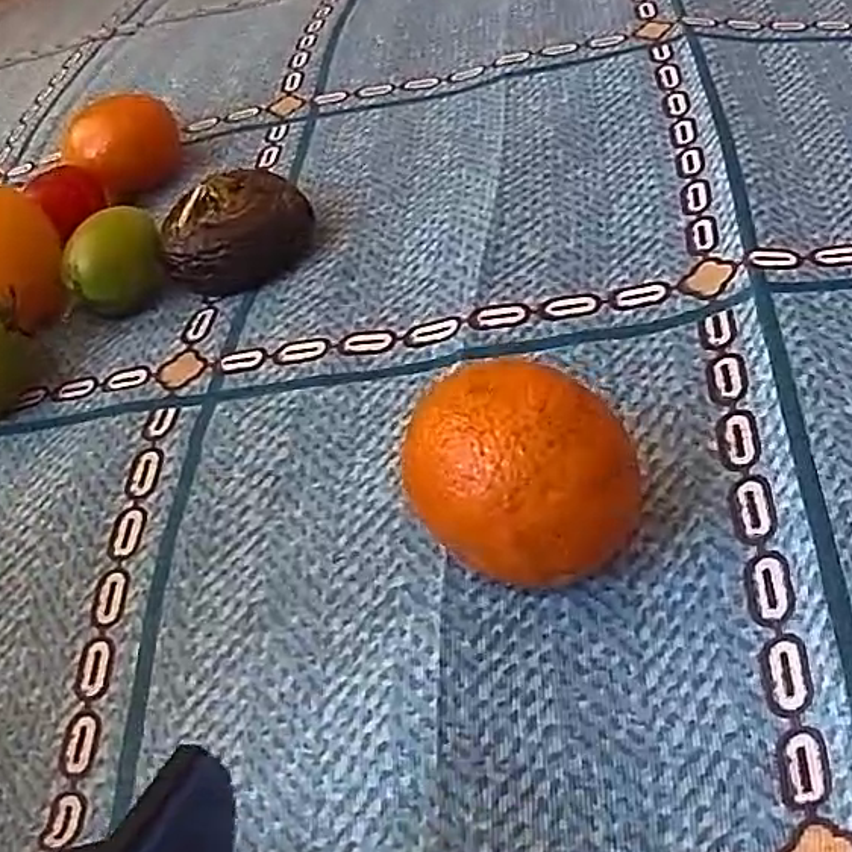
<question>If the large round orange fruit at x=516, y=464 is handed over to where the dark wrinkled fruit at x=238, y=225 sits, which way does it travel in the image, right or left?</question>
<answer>left</answer>
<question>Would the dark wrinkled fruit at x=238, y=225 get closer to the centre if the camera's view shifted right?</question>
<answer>no</answer>
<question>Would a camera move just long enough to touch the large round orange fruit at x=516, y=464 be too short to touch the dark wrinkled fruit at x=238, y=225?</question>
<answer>yes</answer>
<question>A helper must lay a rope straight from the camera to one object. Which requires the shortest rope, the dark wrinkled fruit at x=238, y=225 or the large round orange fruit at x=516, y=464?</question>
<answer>the large round orange fruit</answer>
